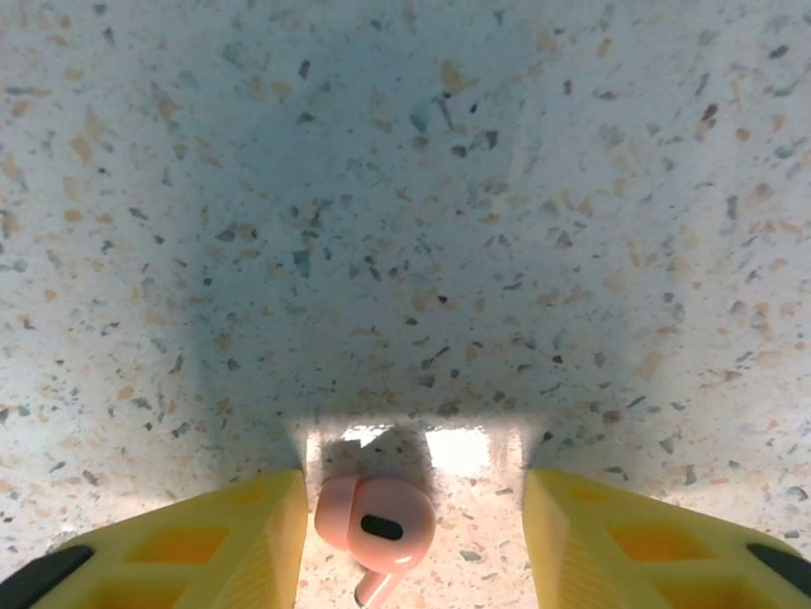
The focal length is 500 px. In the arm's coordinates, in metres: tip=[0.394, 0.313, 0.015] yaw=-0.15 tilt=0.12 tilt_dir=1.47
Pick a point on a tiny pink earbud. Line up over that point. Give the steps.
Tiny pink earbud: at (371, 523)
Where the gripper would land: (414, 494)
Offset right in the image ≈ -0.007 m
Offset up in the image ≈ 0.003 m
Image right, in the arm's axes = (cos(yaw), sin(yaw)) = (cos(-0.15), sin(-0.15)) = (0.989, -0.149)
Image up, in the arm's axes = (-sin(yaw), cos(yaw)) = (0.149, 0.989)
Move = offset right × image right + offset up × image up = -0.007 × (0.989, -0.149) + 0.003 × (0.149, 0.989) = (-0.006, 0.004) m
New position = tip + move = (0.394, 0.313) + (-0.006, 0.004) = (0.388, 0.317) m
Distance to move = √((-0.006)² + 0.004²) = 0.007 m
Lined up before the move (within 0.02 m)? 0.007 < 0.02, so yes
